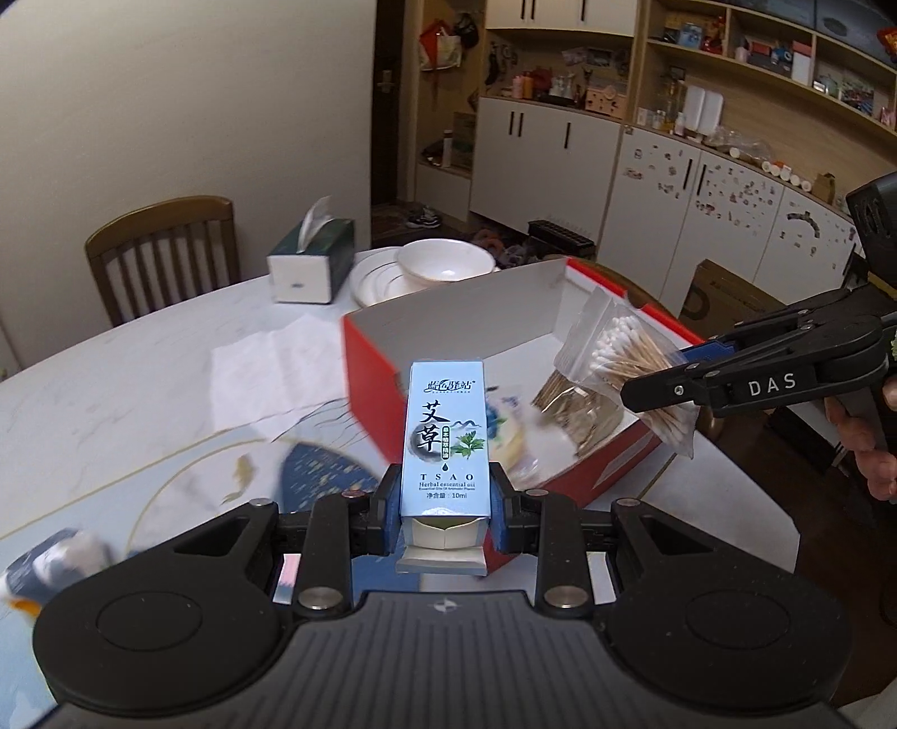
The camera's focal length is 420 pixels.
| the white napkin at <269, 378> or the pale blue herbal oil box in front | The pale blue herbal oil box. |
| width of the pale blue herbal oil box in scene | 2.9 cm. |
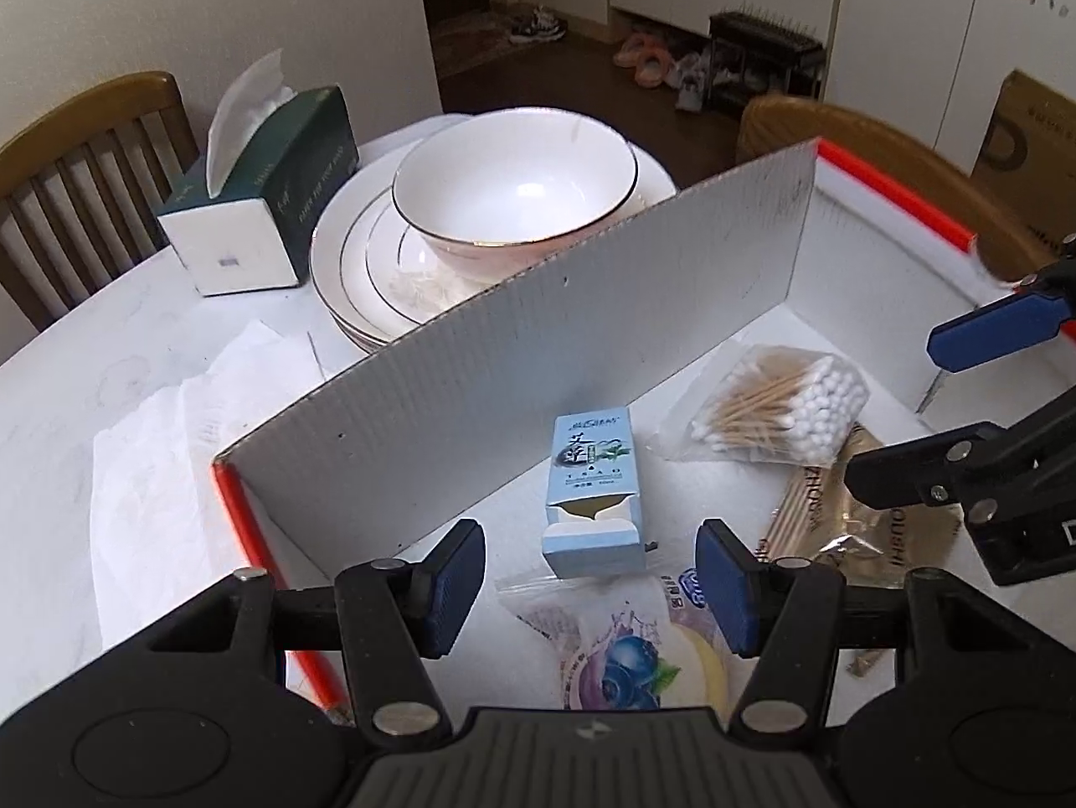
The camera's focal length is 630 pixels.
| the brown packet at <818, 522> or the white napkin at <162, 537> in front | The brown packet. |
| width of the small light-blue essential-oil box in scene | 2.9 cm. |
